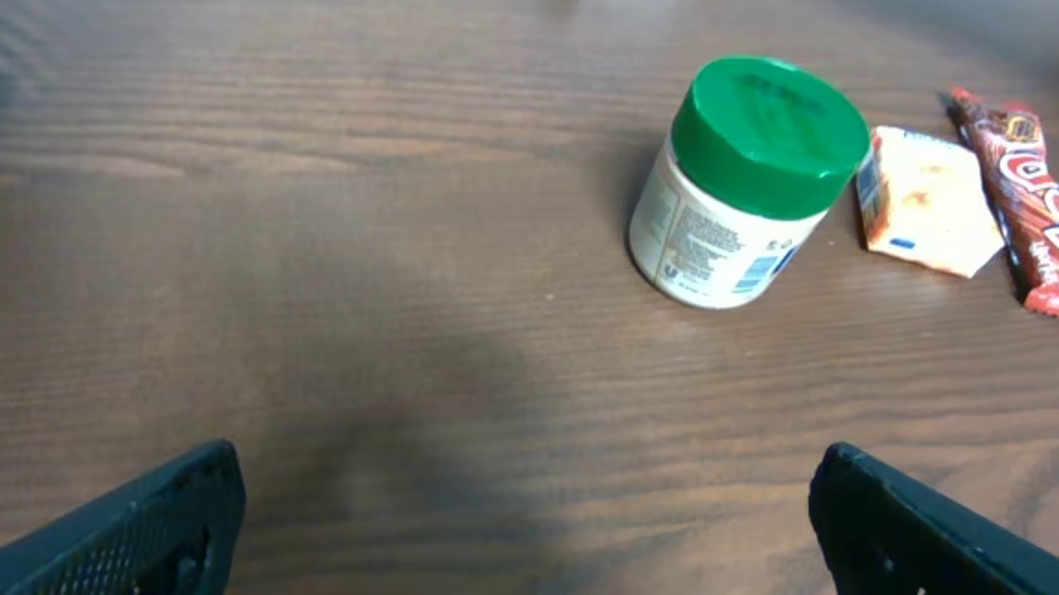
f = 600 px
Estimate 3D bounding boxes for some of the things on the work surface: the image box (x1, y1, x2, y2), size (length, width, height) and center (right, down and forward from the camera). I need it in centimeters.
1. white plastic object: [628, 136, 827, 309], [6.1, 2.4, 5.5], [6.8, -1.9, 24.0] cm

